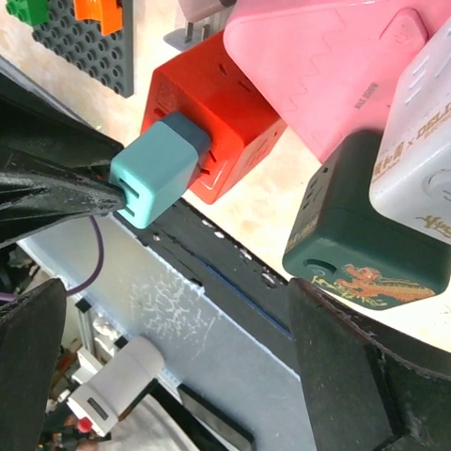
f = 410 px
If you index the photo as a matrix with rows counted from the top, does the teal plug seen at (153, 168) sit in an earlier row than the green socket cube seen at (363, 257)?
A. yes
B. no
A

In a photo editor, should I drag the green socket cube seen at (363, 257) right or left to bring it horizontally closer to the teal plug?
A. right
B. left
B

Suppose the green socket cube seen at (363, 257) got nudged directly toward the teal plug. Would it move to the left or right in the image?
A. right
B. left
B

